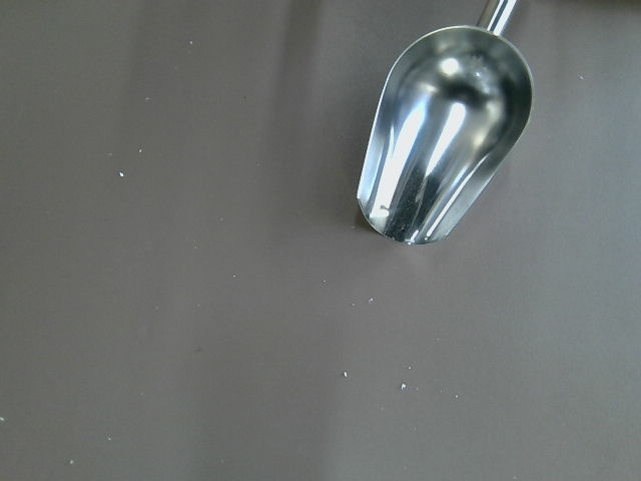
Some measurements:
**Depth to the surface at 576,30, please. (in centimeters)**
34.8 cm

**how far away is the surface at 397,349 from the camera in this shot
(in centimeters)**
32.5 cm

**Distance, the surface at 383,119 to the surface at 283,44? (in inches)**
4.4 in

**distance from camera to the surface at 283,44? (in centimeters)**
36.3 cm

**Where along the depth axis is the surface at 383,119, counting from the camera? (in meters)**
0.313 m

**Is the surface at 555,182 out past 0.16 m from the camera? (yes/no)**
Yes

